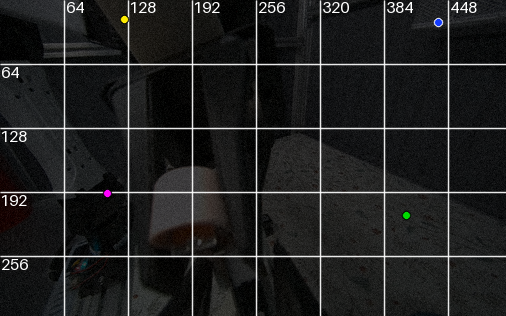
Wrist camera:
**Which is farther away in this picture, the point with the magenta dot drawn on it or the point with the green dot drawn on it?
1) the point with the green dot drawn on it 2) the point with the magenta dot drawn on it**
1

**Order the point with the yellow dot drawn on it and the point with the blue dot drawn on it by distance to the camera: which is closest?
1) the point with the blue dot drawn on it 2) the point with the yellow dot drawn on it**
2

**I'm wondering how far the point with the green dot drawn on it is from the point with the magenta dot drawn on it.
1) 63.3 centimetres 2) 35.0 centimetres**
1

